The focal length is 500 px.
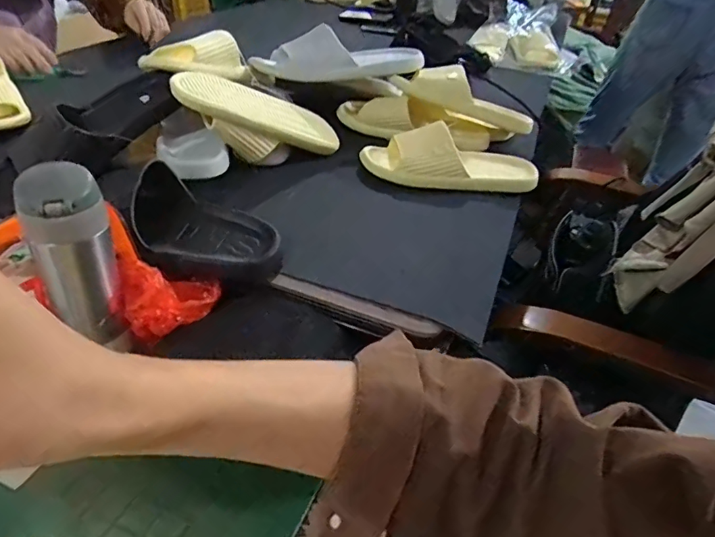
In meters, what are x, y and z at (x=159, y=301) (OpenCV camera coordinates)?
(-0.190, 0.032, 0.476)

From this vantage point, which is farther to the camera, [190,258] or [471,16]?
[471,16]

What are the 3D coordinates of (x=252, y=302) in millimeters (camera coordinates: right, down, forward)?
(-113, 37, 530)

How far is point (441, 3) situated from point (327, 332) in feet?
4.65

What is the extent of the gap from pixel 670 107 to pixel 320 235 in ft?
4.38

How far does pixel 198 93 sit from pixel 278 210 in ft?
0.77

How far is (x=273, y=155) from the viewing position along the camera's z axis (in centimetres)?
73.3

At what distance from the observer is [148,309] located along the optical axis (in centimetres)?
47.8

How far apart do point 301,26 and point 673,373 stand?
1.74 m

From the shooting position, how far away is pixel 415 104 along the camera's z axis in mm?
882

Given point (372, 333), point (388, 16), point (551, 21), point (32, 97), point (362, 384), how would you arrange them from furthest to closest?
point (388, 16)
point (551, 21)
point (32, 97)
point (372, 333)
point (362, 384)

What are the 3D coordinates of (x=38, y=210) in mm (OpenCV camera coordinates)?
(-255, -46, 397)

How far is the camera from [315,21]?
5.994 feet

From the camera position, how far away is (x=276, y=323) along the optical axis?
0.53 m

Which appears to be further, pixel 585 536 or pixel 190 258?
pixel 190 258

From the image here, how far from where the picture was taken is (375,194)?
723mm

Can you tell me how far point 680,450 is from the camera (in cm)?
22.4

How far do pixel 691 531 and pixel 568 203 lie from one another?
1.05 meters

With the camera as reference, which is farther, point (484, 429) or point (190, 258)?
point (190, 258)

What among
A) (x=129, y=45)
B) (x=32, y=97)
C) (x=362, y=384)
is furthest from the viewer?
(x=129, y=45)

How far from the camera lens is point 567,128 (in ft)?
6.86

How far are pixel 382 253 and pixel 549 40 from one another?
36.44 inches

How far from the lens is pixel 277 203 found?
31.68 inches
